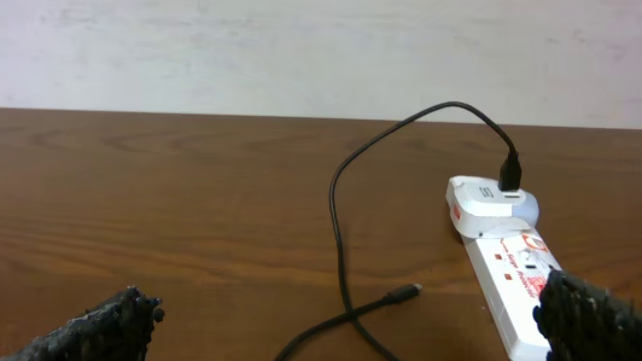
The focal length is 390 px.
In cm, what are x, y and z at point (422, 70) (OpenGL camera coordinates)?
(15.0, 16.1, -56.7)

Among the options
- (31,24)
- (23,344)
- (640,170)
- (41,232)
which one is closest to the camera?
(23,344)

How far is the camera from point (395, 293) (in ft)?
0.995

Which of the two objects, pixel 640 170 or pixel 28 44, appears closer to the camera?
pixel 640 170

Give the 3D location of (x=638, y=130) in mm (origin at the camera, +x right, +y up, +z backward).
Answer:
(485, 75, -577)

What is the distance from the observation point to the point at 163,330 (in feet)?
0.930

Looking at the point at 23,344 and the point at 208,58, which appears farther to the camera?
the point at 208,58

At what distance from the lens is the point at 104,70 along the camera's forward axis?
596 millimetres

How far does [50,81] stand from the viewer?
611mm

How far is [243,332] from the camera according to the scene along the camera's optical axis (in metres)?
0.281

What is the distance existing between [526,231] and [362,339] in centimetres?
16.7

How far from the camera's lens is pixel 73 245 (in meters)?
0.360

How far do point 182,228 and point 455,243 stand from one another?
0.259m

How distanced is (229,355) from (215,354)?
0.010 m

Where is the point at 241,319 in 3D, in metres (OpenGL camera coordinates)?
(-0.058, -0.102, -0.291)

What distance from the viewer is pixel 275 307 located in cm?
29.9

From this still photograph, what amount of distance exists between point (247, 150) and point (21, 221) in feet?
0.818

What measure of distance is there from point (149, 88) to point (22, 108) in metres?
0.218

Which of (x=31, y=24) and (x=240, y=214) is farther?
(x=31, y=24)

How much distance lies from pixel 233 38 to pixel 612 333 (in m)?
0.570

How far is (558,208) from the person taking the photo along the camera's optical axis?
40.8 cm

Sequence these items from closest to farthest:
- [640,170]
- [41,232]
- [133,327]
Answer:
[133,327] → [41,232] → [640,170]

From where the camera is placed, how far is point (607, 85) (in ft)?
1.844
